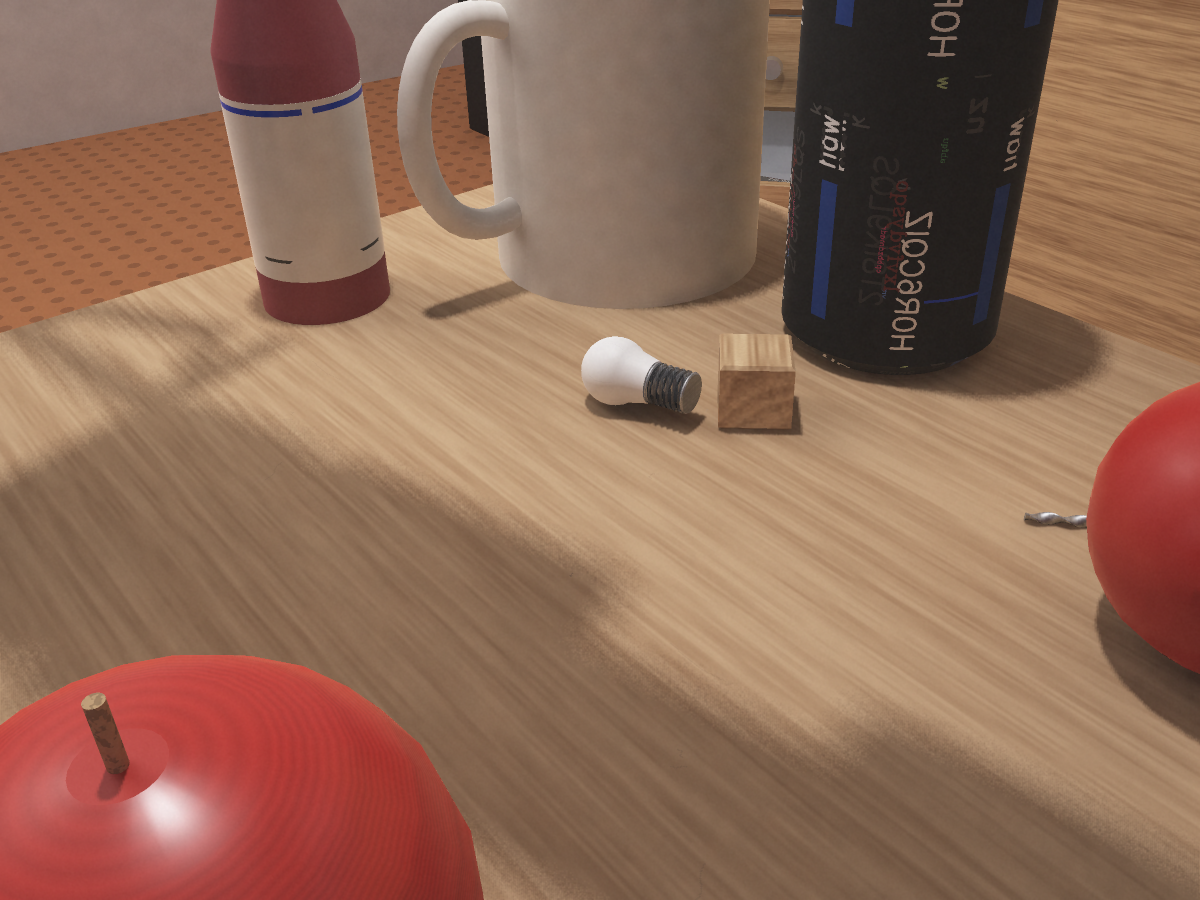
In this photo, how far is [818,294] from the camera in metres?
0.328

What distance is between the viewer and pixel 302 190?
13.63 inches

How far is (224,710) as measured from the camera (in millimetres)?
138

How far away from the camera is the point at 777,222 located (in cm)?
43.1

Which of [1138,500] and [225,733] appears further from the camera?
[1138,500]

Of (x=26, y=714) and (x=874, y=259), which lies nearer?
(x=26, y=714)

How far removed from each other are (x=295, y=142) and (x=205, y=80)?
8.216 ft

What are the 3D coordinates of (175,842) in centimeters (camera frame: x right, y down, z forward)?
(-4.5, 4.2, 12.2)

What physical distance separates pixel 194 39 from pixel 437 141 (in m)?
0.621

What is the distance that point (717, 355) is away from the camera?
0.348 metres

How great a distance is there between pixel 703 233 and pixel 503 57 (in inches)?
3.23

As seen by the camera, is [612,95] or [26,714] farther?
[612,95]

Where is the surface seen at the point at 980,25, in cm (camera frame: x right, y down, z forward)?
(9.1, -10.1, 27.5)

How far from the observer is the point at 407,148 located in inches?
13.46

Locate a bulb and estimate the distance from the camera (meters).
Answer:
(637, 377), 0.312 meters

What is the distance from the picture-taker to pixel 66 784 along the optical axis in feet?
0.417

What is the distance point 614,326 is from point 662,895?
0.675ft

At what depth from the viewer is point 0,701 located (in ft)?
0.773
